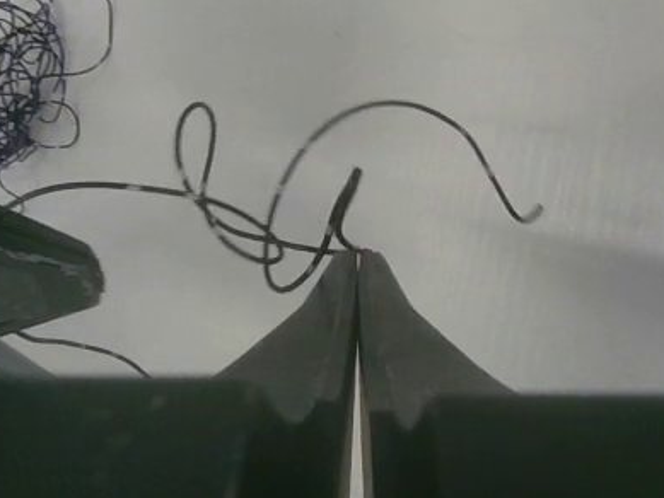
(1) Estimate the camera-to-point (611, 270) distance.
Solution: The depth is 21.6 centimeters.
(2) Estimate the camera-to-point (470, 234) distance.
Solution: The depth is 25.0 centimeters.
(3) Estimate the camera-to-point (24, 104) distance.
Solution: The depth is 45.3 centimeters.
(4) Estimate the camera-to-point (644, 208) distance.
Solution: The depth is 20.9 centimeters.
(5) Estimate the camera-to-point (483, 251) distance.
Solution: The depth is 24.6 centimeters.
